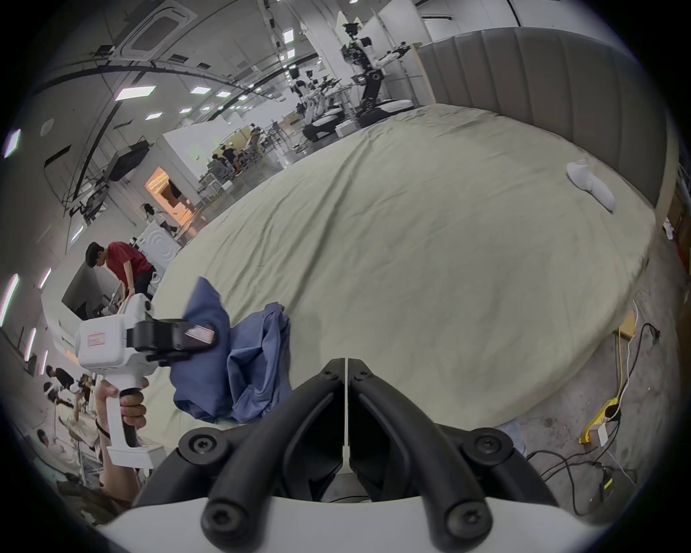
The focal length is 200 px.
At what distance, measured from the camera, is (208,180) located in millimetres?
5202

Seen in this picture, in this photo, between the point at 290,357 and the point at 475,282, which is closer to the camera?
the point at 475,282

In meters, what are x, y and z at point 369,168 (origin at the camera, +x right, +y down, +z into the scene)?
(0.063, -0.293, 0.500)

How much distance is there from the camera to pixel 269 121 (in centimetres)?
527.3

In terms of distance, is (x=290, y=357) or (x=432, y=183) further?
(x=432, y=183)

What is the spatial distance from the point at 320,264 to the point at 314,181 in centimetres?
39.1

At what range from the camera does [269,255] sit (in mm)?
429

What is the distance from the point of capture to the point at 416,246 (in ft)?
0.91

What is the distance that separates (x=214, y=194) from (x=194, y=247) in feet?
19.51

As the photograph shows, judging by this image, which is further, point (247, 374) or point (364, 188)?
point (364, 188)

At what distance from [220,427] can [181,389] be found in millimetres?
98

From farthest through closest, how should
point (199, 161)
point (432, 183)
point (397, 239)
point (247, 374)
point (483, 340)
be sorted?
point (199, 161), point (432, 183), point (397, 239), point (247, 374), point (483, 340)

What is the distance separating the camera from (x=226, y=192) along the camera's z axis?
466.4 centimetres

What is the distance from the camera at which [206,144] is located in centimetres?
516.1

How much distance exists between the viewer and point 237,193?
3.76m

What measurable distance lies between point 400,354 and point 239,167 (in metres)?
7.35

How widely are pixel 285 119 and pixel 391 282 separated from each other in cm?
759.5

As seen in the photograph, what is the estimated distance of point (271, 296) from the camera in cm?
34.1

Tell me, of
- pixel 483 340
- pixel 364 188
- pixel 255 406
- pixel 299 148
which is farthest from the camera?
pixel 299 148

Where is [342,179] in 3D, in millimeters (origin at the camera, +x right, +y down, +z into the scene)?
(-7, -264, 516)

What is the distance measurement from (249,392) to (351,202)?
389 millimetres

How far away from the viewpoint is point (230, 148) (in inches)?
207.21

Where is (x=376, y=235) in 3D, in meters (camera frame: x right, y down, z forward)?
(0.050, -0.067, 0.325)
